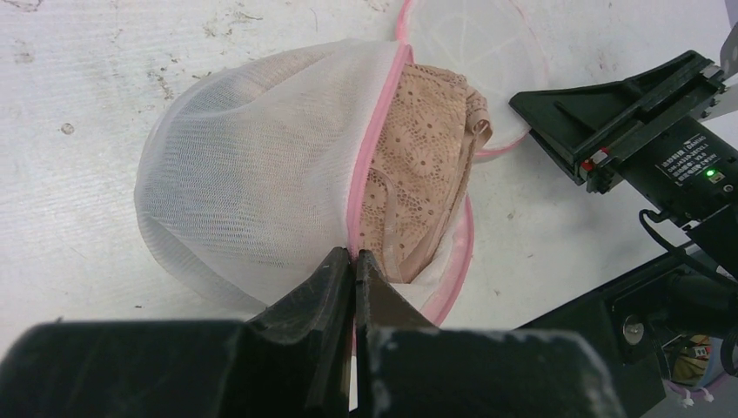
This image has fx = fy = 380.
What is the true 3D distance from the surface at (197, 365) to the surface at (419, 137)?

17.3 cm

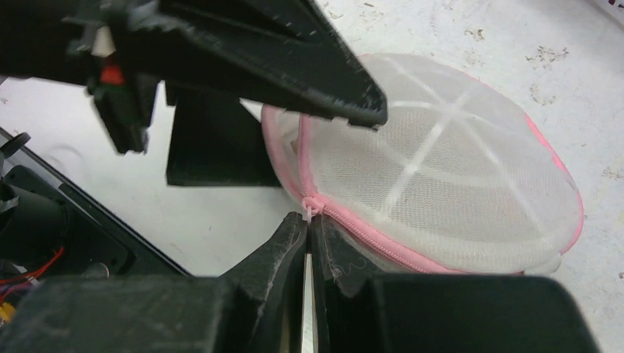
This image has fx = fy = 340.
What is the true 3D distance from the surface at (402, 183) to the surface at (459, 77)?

9.1 cm

